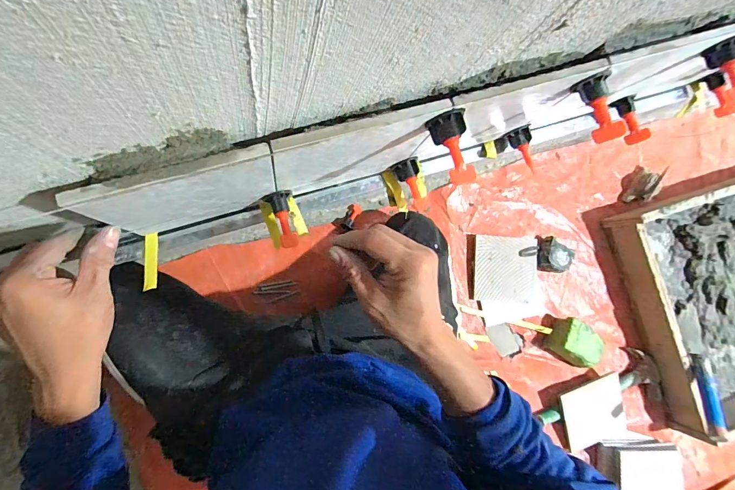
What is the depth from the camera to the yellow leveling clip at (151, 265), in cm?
39.3
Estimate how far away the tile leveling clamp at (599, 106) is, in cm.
33.4
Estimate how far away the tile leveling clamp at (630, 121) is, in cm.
46.8
